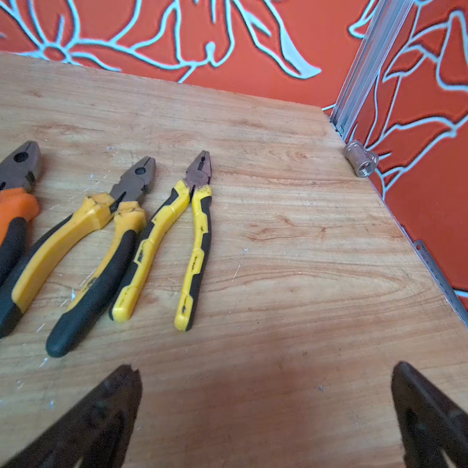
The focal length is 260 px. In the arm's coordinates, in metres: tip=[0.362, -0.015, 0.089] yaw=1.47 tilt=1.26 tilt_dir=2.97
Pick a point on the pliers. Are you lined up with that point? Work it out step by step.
Pliers: pixel (191, 189)
Spot straight below the gripper: (232, 425)
Gap right in the picture ≈ -0.057 m
Gap up in the picture ≈ 0.162 m
Picture right, in the arm's axes = (cos(yaw), sin(yaw)) = (cos(1.47), sin(1.47)) = (0.101, 0.995)
Picture up, in the arm's axes = (-sin(yaw), cos(yaw)) = (-0.995, 0.101)
Move = gap right * picture right + gap up * picture up = -0.057 * (0.101, 0.995) + 0.162 * (-0.995, 0.101) = (-0.167, -0.040) m
Goal = tip + move = (0.362, -0.015) + (-0.167, -0.040) = (0.195, -0.055) m
Length of the move = sqrt((-0.167)^2 + (-0.040)^2) = 0.172 m
Lined up (within 0.02 m)? 0.172 >= 0.02, so no
